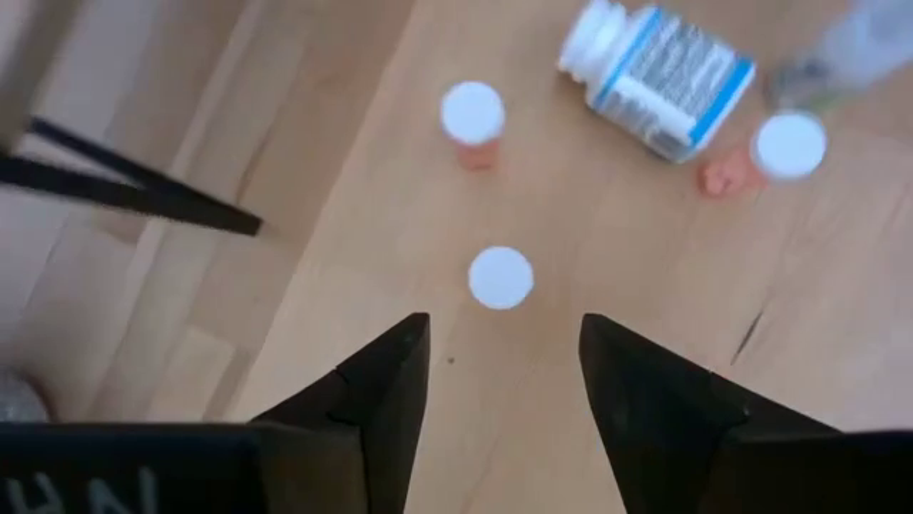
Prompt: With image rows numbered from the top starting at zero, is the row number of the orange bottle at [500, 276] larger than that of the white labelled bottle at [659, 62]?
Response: yes

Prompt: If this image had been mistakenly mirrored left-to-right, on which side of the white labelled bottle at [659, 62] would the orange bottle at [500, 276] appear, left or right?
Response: right

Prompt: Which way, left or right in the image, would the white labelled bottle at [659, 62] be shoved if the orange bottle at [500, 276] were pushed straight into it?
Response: right

